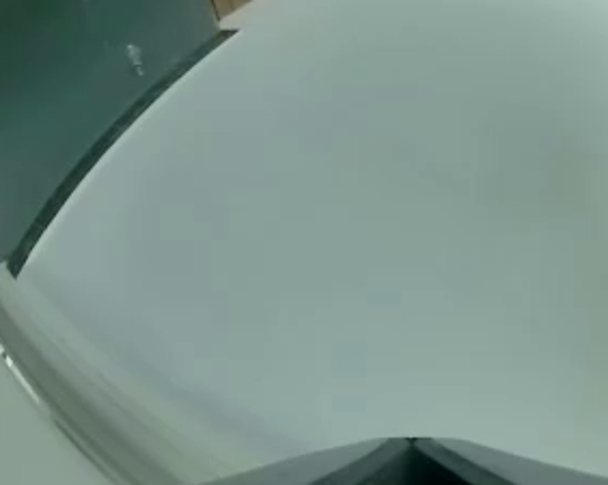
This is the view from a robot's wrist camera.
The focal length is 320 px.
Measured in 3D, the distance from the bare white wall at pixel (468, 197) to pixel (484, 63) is 18.9in.
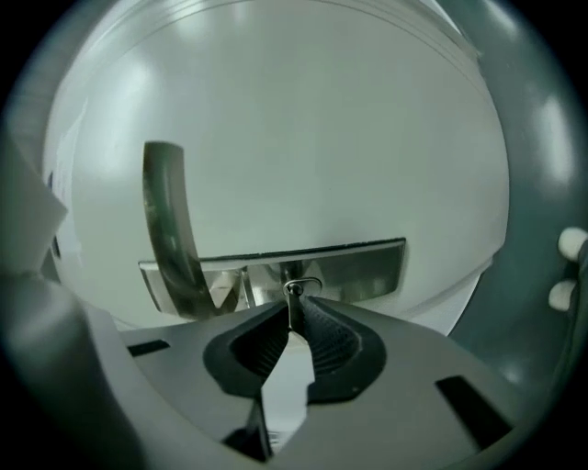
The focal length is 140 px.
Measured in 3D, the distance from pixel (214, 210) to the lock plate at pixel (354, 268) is 6.0in.
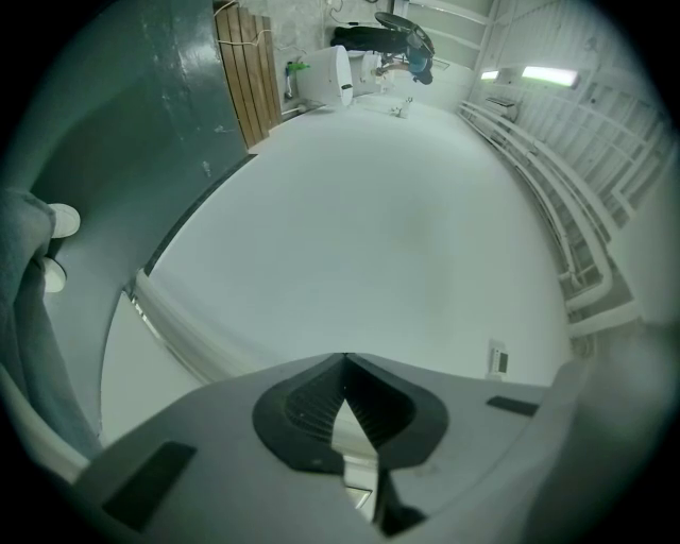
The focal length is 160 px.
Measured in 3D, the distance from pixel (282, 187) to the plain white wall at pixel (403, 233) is 23.4in.
